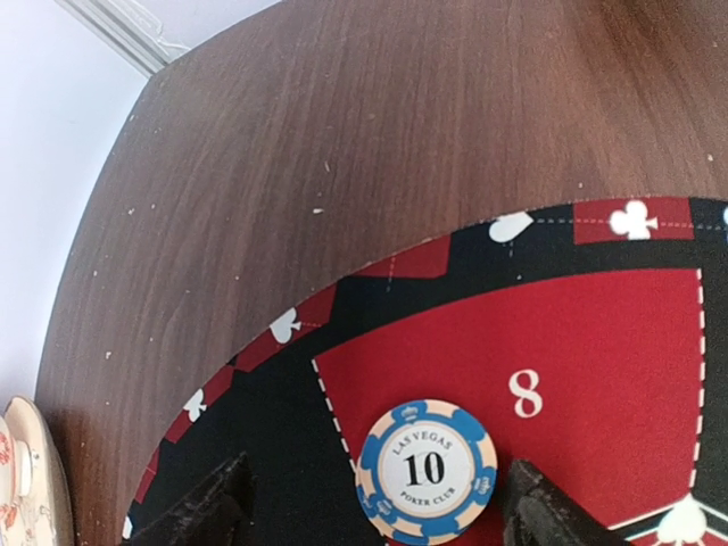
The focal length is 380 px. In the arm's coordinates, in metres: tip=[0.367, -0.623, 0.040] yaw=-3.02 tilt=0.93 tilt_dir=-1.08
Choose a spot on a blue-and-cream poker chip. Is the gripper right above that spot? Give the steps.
Blue-and-cream poker chip: at (428, 469)
Going straight down, the gripper lands at: (390, 480)
Offset right in the image ≈ 0.010 m
Offset up in the image ≈ 0.003 m
Image right, in the arm's axes = (cos(yaw), sin(yaw)) = (cos(-3.02), sin(-3.02)) = (-0.993, -0.121)
Image up, in the arm's axes = (-sin(yaw), cos(yaw)) = (0.121, -0.993)
Move = offset right * image right + offset up * image up = 0.010 * (-0.993, -0.121) + 0.003 * (0.121, -0.993) = (-0.010, -0.004) m
Goal = tip + move = (0.367, -0.623) + (-0.010, -0.004) = (0.357, -0.627) m
Distance to move = sqrt((-0.010)^2 + (-0.004)^2) = 0.011 m
Lined up (within 0.02 m)? 0.011 < 0.02, so yes
